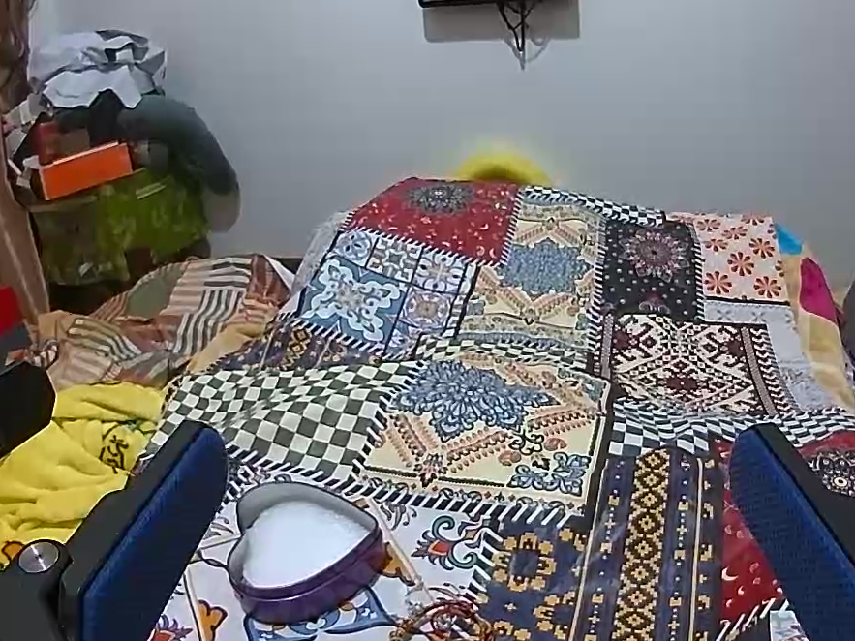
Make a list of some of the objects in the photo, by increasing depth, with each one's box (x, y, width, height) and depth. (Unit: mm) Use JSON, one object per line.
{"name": "purple heart-shaped box", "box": [228, 481, 159, 145], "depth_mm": 308}
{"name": "orange box", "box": [39, 143, 95, 57], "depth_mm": 1355}

